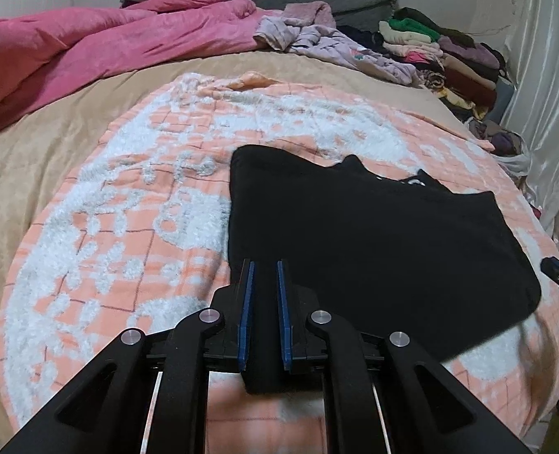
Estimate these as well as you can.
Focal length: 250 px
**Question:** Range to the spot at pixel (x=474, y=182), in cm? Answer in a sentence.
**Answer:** The spot at pixel (x=474, y=182) is at a depth of 40.7 centimetres.

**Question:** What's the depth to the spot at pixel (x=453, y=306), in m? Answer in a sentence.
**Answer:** The camera sees the spot at pixel (x=453, y=306) at a depth of 0.199 metres.

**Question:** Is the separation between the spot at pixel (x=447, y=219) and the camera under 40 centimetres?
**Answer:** yes

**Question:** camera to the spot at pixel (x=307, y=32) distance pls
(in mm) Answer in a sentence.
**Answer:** The camera sees the spot at pixel (x=307, y=32) at a depth of 774 millimetres.

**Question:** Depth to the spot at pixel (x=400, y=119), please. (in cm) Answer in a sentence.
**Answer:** The distance between the lens and the spot at pixel (x=400, y=119) is 52.2 centimetres.

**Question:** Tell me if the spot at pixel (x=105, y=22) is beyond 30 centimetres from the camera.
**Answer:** yes

